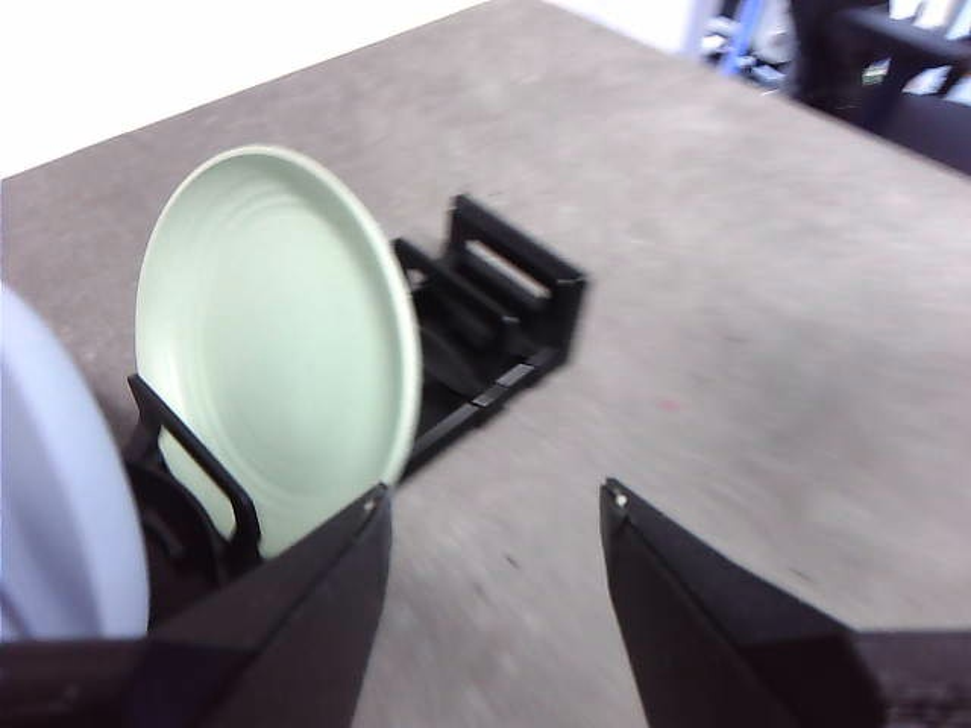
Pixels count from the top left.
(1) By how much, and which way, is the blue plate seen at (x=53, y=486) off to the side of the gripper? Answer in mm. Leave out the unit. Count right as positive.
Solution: -134
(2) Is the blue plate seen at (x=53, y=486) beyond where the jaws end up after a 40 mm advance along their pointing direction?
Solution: yes
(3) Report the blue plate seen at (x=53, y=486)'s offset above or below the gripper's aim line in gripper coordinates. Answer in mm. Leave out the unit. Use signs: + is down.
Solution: 36
